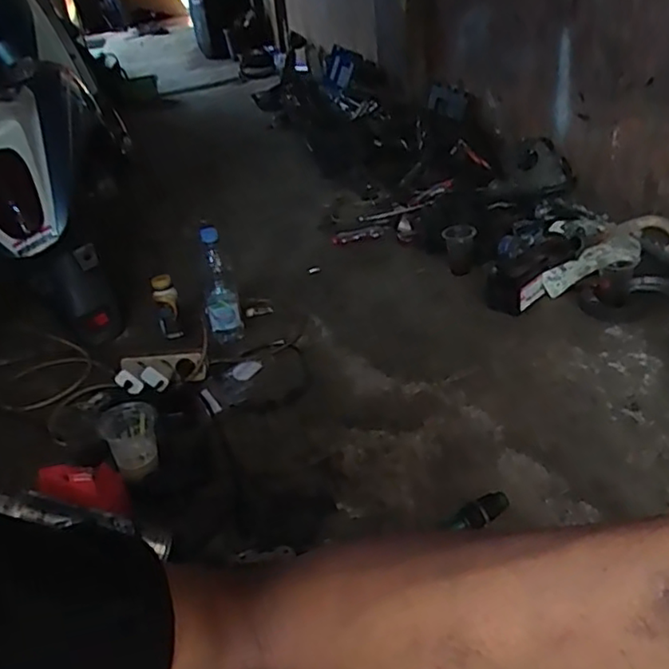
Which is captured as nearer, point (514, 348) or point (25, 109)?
point (514, 348)

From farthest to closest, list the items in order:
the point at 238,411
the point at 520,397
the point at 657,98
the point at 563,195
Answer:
1. the point at 563,195
2. the point at 657,98
3. the point at 238,411
4. the point at 520,397

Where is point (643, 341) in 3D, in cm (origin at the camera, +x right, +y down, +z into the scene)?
(54.5, 1.2, 112.1)

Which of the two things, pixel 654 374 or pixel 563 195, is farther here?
pixel 563 195

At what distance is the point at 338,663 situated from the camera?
10.99 inches

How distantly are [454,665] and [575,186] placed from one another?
148.8 centimetres

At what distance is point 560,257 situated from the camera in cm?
122.4

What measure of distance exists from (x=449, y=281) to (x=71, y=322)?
0.846m

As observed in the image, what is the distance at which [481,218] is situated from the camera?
157.0 cm

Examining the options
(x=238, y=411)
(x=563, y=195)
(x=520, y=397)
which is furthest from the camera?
(x=563, y=195)

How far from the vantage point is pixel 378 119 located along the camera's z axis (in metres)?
2.168

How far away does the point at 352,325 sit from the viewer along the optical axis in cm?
132.5

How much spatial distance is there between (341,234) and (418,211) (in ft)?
0.727

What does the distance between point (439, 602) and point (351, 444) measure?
76.9 cm

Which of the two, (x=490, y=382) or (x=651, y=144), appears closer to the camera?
(x=490, y=382)

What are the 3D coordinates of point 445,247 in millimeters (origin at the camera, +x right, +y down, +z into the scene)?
(250, -196, 1426)

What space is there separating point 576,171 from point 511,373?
2.406ft

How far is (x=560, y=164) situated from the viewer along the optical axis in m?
1.568

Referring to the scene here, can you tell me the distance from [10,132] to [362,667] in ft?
4.386

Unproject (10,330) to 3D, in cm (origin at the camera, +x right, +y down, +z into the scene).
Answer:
(-72.6, -1.0, 142.2)

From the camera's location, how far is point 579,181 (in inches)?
60.23

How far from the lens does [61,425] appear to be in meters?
1.084

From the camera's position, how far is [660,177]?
1.278 meters
